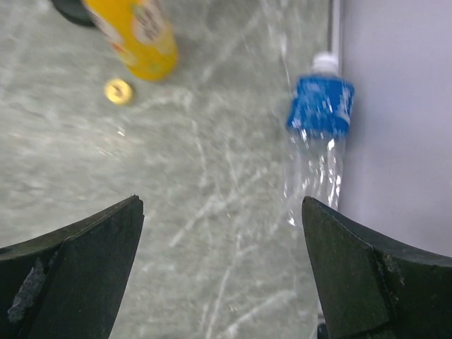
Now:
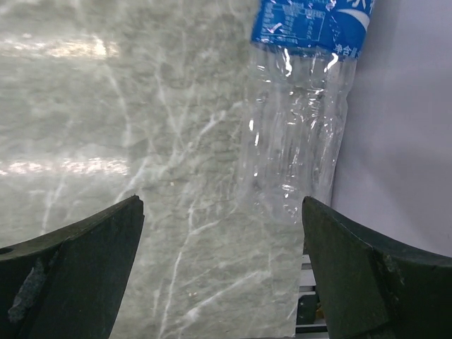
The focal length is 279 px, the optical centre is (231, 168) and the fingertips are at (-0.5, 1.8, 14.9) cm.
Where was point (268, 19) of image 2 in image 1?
[296, 114]
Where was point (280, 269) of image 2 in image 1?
[302, 290]
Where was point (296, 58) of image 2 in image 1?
[311, 136]
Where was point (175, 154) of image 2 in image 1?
[232, 194]
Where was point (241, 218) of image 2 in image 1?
[274, 244]
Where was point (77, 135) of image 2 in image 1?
[170, 178]
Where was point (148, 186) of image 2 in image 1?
[211, 216]
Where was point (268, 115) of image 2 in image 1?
[294, 171]
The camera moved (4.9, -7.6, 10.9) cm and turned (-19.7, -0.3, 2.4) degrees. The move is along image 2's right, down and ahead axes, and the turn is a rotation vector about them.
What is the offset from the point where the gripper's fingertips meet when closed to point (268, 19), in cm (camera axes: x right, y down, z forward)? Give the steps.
Same point in image 1: (296, 114)
Lens distortion: small
With the camera's turn undone = (296, 114) rotated by (19.7, 0.3, -2.4) degrees = (302, -1)
Shift in x = 302 - 268 = 34 px
Pixels from centre = 302 - 231 = 71 px
Depth = (focal length * move right - pixels from centre * move ahead) / shift = (279 * 4.9 - 71 * 10.9) / 34 = (1367.1 - 773.9) / 34 = 593.2 / 34 = 17.4 cm
Right of the camera = (x - centre x) * depth / focal length = (268 - 231) * 17.4 / 279 = 2.3 cm
Down from the camera = (y - centre y) * depth / focal length = (19 - 168) * 17.4 / 279 = -9.3 cm
Offset = (right, down, depth) - fingertips = (2.3, -9.3, 17.4) - (-0.5, 1.8, 14.9) = (2.8, -11.1, 2.5) cm
Between the fingers? no
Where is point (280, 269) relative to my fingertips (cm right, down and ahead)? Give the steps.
Same point in image 1: (302, 290)
Lens distortion: small
With the camera's turn undone = (302, 290) rotated by (19.7, 0.3, -2.4) degrees = (301, 184)
Shift in y = 184 - 269 = -85 px
Pixels from centre = 184 - 168 = 16 px
Depth = (focal length * move down - pixels from centre * move ahead) / shift = (279 * (-7.6) - 16 * 10.9) / (-85) = (-2120.4 - 174.4) / (-85) = -2294.8 / (-85) = 27.0 cm
Right of the camera: about 4.8 cm
Down from the camera: about 9.9 cm
Offset = (right, down, depth) - fingertips = (4.8, 9.9, 27.0) - (-0.5, 1.8, 14.9) = (5.3, 8.1, 12.1) cm
Between the fingers? no
